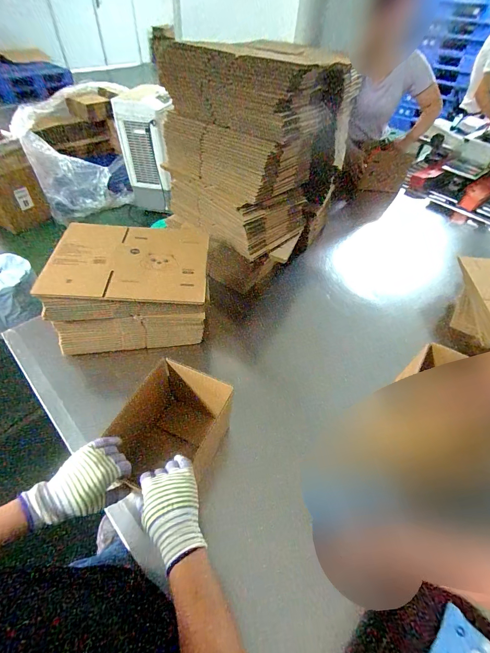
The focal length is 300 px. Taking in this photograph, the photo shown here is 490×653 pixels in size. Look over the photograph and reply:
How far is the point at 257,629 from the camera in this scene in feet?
2.043

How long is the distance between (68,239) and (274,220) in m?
0.620

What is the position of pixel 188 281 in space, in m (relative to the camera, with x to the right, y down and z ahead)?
(-0.144, -0.113, 0.776)

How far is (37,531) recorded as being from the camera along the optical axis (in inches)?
16.22

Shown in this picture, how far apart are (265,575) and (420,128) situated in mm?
2280

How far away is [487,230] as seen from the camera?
6.096 feet

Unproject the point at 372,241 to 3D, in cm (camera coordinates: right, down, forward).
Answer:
(91.4, -60.6, 219.1)

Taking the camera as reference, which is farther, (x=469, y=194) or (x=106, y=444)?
(x=469, y=194)

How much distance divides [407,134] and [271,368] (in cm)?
165.2

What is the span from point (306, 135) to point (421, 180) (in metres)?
1.437

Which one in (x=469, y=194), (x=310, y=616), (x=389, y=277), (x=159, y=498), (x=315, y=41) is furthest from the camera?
(x=389, y=277)

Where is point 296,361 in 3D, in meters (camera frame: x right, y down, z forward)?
(0.224, 0.152, 1.323)

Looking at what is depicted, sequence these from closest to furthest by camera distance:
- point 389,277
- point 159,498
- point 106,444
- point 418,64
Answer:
point 159,498 → point 106,444 → point 418,64 → point 389,277

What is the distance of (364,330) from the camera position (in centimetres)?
124.9

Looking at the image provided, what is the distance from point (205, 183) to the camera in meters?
1.074

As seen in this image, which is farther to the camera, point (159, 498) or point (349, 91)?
point (349, 91)

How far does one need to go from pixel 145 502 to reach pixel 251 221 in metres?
0.813

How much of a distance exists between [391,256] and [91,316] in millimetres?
2070

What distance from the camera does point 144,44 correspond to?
0.695 metres

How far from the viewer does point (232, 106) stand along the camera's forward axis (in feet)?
2.768

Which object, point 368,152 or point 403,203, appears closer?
point 368,152

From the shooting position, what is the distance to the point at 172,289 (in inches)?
29.59

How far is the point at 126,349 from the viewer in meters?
0.924
